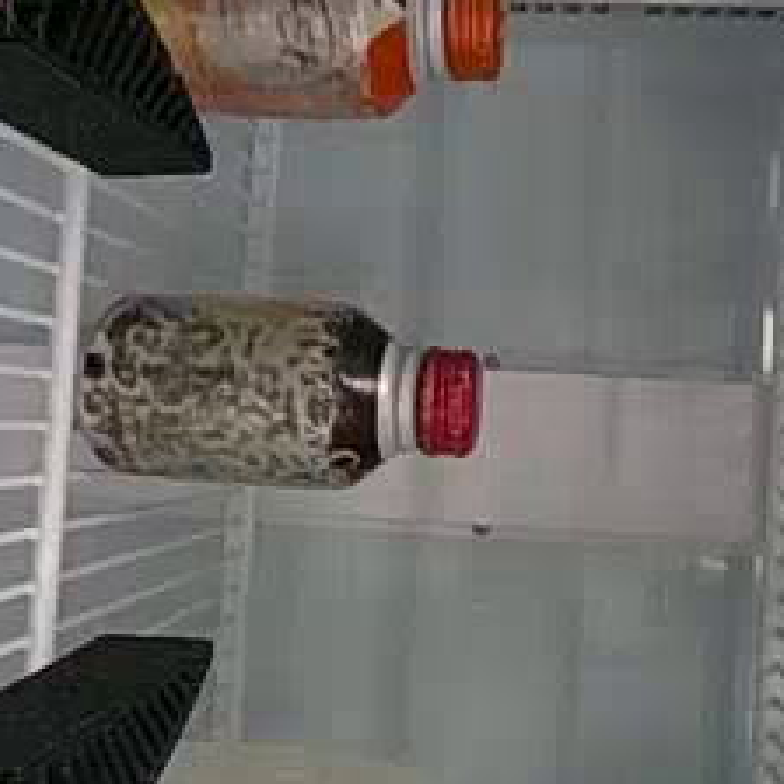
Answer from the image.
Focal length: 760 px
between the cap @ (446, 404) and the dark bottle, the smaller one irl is the cap.
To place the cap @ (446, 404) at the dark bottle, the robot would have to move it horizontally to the left in the image.
